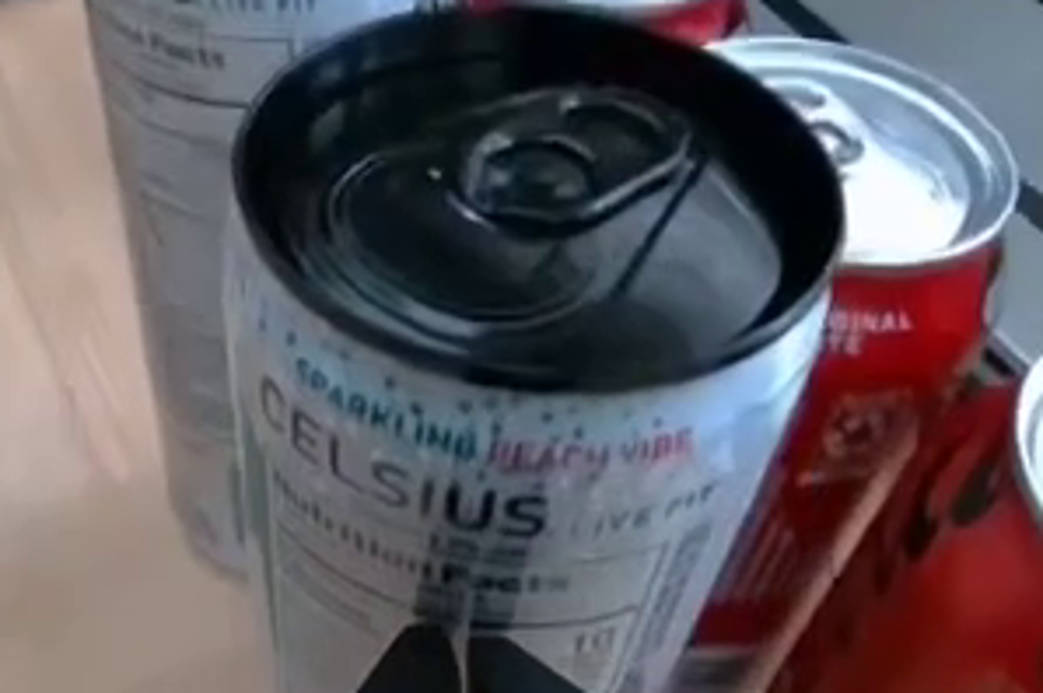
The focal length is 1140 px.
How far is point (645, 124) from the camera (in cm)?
12.5
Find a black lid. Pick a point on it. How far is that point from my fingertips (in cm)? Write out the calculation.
Where the fingertips would meet: at (489, 675), depth ≈ 10.9 cm
Black lid: at (540, 197), depth ≈ 11.7 cm
Forward = object depth − fingertip depth = 11.7 − 10.9 = 0.8 cm
Right of the fingertips ≈ 0.6 cm
Down from the fingertips ≈ -4.8 cm
Straight-line distance = √(forward² + right² + down²) = √(0.8² + 0.6² + (-4.8)²) = 4.9 cm
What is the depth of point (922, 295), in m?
0.15
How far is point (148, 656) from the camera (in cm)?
24.7
